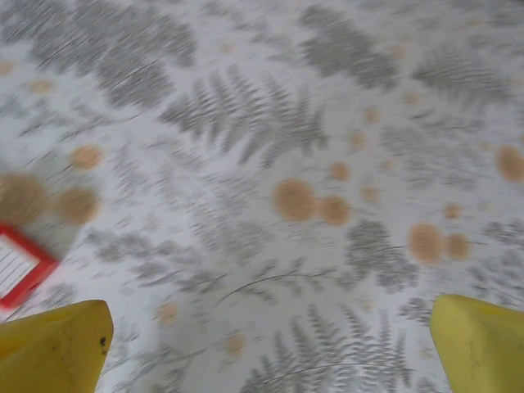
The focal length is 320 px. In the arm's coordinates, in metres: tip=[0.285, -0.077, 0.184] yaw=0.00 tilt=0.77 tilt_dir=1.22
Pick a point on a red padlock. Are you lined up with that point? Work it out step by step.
Red padlock: at (20, 263)
Spot straight below the gripper: (202, 294)
Gap right in the picture ~ -0.120 m
Gap up in the picture ~ 0.023 m
Picture right, in the arm's axes = (cos(yaw), sin(yaw)) = (cos(0.00), sin(0.00)) = (1.000, 0.000)
Picture up, in the arm's axes = (-sin(yaw), cos(yaw)) = (0.000, 1.000)
Move = gap right * picture right + gap up * picture up = -0.120 * (1.000, 0.000) + 0.023 * (0.000, 1.000) = (-0.120, 0.023) m
Goal = tip + move = (0.285, -0.077) + (-0.120, 0.023) = (0.165, -0.054) m
Length of the move = sqrt((-0.120)**2 + 0.023**2) = 0.122 m
Lined up (within 0.02 m)? 0.122 >= 0.02, so no
